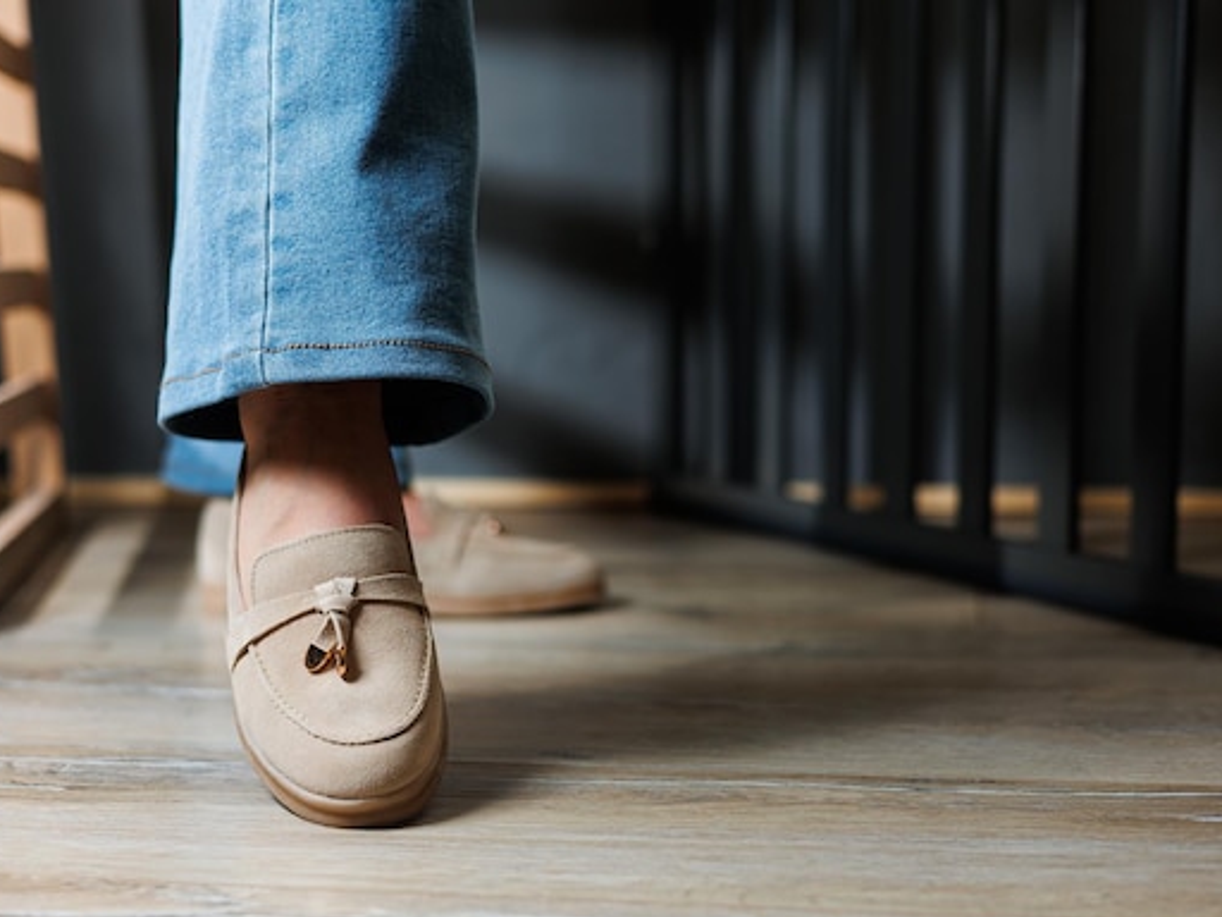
deeper of the denim hem at (397, 364) and the beige suede loafer at (449, 564) = The beige suede loafer.
excess range of pixel (1163, 602) relative to the leather tassel knot at (332, 626) = 35 centimetres.
the shoe sole at (349, 805) camera distance = 99 centimetres.
